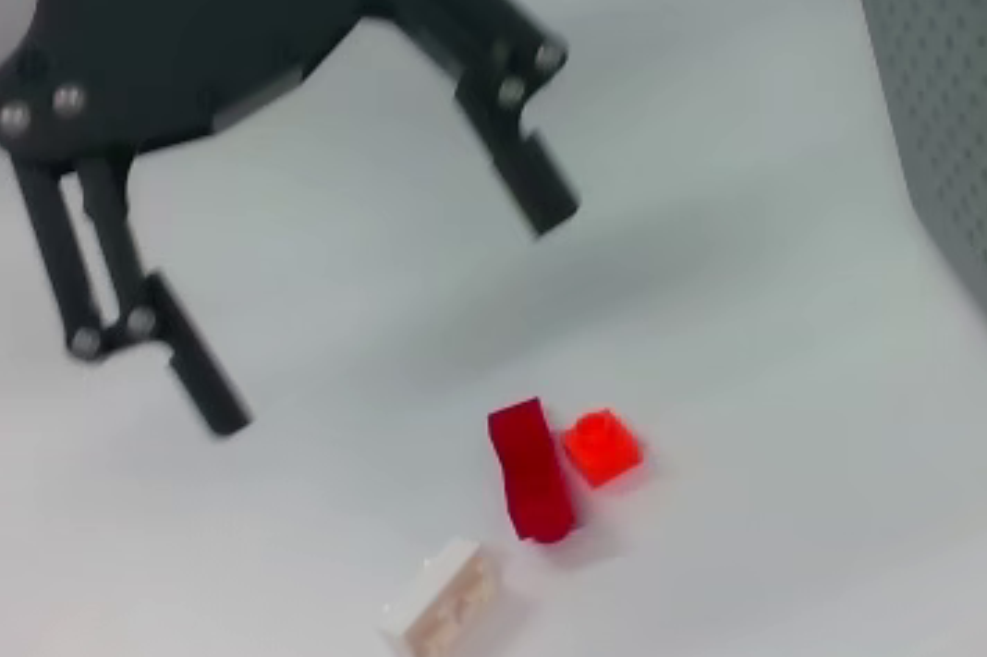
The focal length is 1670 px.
Q1. Length of the white block seen at x=447, y=611 (longest side)?
A) 3.4 cm
B) 1.7 cm
A1. A

Q2. Between the white block seen at x=447, y=611 and the red block seen at x=533, y=467, how far is it?
A) 7.1 cm
B) 4.5 cm
C) 1.9 cm
D) 2.9 cm
A2. B

